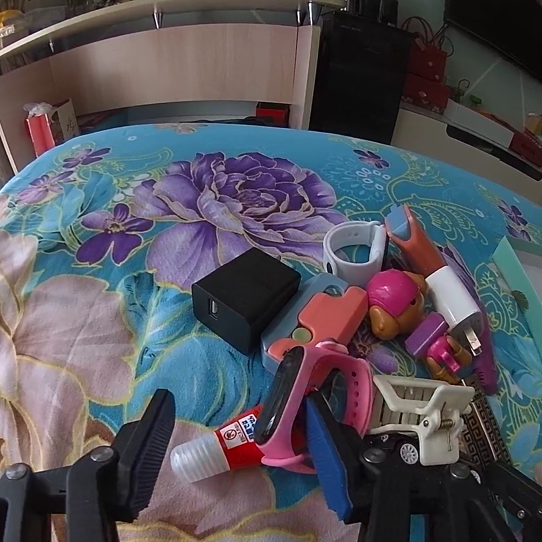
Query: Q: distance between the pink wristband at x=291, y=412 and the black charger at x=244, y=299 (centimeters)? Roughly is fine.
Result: approx. 7 centimeters
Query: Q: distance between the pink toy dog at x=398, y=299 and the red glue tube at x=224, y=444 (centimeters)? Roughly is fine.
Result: approx. 12 centimeters
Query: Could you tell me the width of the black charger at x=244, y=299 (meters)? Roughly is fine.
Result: approx. 0.04 meters
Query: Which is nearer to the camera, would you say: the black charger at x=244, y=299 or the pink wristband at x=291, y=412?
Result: the pink wristband
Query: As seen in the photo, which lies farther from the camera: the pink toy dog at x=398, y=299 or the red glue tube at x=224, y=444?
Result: the pink toy dog
